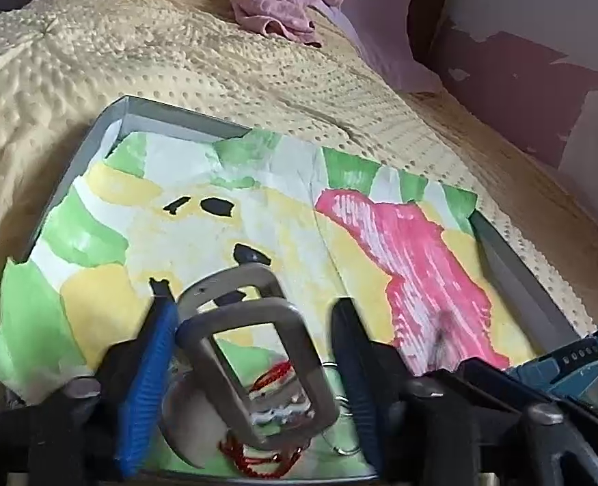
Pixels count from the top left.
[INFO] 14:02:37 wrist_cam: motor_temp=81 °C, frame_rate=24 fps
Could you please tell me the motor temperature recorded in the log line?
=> 81 °C
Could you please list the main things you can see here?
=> A tray, painted paper, a grey frame-shaped object, red cords, metal rings, a bed cover, pink cloth and gripper fingers.
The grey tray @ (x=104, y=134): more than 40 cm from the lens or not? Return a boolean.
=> False
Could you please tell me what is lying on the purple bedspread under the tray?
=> The bedspread is actually cream or pale yellow.
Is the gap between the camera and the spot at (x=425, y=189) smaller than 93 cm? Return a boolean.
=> True
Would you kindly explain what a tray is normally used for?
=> A tray is normally used for holding or carrying items together.
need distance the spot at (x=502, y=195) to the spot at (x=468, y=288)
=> Around 59.2 cm.
